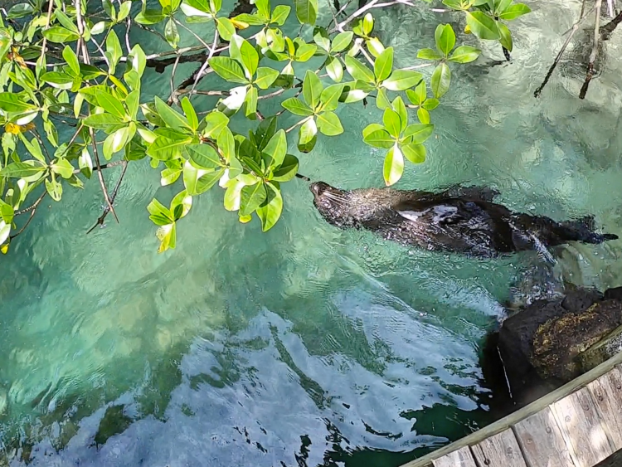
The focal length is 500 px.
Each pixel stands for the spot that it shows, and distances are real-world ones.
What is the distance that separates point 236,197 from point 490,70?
3681 millimetres

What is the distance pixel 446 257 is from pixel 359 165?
1.14 metres

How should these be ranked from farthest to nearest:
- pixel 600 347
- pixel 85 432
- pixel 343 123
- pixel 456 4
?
pixel 343 123, pixel 85 432, pixel 600 347, pixel 456 4

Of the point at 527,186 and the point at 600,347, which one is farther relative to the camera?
the point at 527,186

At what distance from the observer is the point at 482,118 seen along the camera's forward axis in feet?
14.6

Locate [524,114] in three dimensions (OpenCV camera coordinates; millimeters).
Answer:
(1897, -1053, 4426)

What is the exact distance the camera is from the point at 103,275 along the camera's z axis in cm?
421

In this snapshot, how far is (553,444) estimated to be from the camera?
2.64 m

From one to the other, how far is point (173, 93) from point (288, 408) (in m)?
2.46

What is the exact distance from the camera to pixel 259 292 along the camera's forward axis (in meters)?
4.12

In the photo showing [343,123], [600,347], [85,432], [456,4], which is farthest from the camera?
[343,123]

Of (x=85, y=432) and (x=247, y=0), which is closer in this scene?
(x=85, y=432)

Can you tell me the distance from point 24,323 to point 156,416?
1409mm

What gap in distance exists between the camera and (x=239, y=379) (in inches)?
152

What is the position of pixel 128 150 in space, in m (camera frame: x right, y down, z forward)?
(-0.68, -0.31, 1.85)

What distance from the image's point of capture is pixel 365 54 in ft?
7.16

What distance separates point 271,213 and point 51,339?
128 inches

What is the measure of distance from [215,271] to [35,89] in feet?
7.86

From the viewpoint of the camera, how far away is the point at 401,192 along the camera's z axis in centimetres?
407

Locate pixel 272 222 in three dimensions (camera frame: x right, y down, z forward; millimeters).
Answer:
(-132, -37, 1707)

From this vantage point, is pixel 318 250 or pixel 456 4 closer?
pixel 456 4

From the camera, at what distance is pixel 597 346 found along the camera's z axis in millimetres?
3162

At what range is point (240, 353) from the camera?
3951mm
